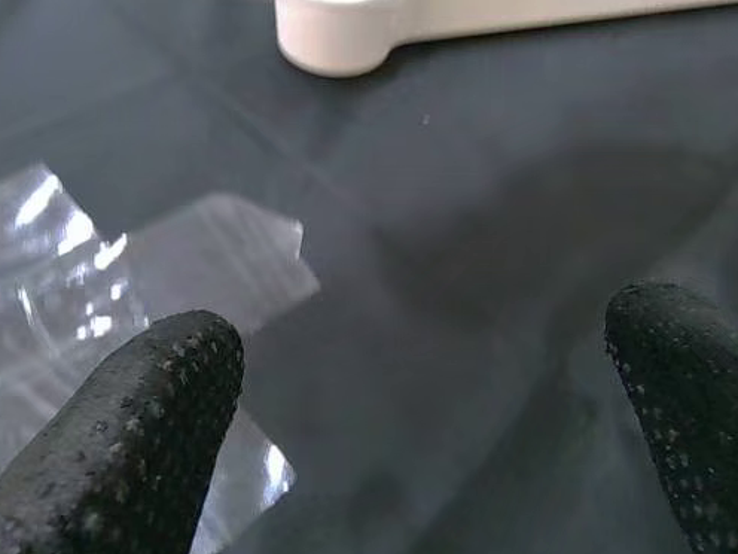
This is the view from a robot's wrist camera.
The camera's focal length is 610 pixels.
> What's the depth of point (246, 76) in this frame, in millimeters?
252 mm
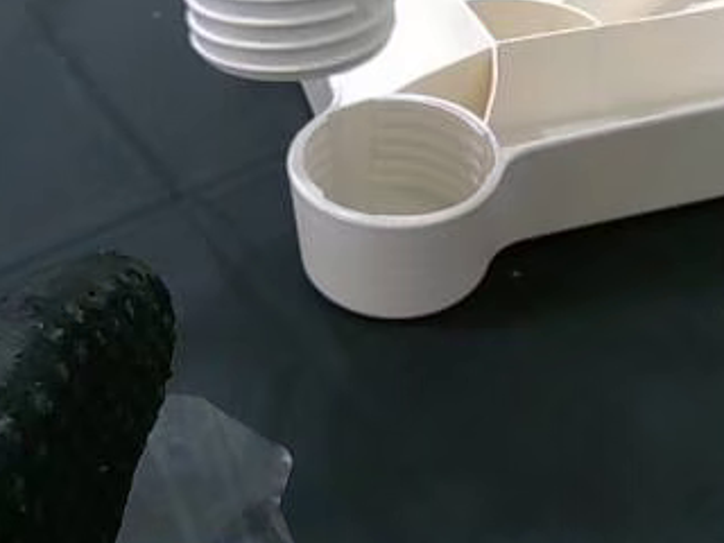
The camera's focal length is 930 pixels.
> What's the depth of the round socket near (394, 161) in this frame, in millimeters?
258 mm
